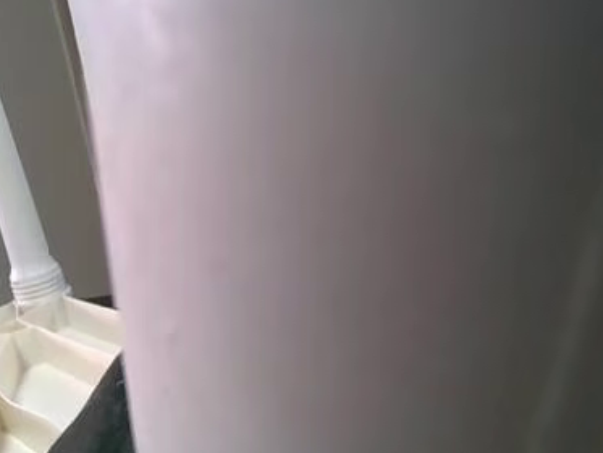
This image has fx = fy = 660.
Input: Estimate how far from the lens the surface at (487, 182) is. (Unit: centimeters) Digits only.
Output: 4.7
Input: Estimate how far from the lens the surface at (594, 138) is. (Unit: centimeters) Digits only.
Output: 4.6
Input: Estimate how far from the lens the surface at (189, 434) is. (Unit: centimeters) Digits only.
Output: 6.0
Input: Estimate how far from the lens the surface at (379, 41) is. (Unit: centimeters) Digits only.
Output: 4.6
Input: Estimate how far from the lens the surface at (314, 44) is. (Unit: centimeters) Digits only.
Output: 4.7
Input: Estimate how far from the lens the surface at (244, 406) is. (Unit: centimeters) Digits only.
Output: 5.6
